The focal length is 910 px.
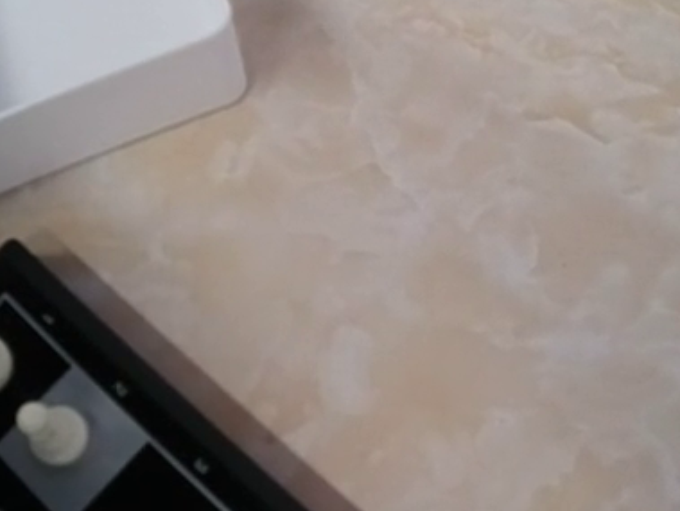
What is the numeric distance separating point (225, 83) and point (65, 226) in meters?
0.068

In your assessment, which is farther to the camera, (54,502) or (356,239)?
(356,239)

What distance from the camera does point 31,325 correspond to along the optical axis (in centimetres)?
25.3

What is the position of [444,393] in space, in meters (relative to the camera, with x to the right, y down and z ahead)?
(0.029, 0.038, 0.251)

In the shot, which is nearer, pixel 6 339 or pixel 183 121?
pixel 6 339

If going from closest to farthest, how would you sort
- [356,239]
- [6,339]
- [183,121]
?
1. [6,339]
2. [356,239]
3. [183,121]

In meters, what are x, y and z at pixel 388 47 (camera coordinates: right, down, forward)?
(0.016, -0.070, 0.302)

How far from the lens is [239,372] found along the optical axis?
26.0 cm

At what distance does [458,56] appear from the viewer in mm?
298

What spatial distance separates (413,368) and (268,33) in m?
0.129

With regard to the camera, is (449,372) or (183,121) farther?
(183,121)

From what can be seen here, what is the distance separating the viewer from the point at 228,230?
0.279m

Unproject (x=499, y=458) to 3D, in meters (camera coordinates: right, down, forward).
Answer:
(0.043, 0.055, 0.242)

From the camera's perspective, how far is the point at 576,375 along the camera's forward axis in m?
0.250

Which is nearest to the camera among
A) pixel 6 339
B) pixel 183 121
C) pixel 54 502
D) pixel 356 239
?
pixel 54 502

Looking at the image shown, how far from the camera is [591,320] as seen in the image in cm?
25.6

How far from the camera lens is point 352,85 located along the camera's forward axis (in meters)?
0.297

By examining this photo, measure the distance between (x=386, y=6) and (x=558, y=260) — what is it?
0.110 m

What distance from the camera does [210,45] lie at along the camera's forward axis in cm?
26.8

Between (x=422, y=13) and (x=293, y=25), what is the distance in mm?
44

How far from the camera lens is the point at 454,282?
265mm

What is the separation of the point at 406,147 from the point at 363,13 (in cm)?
5.6

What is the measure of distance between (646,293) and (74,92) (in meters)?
0.177
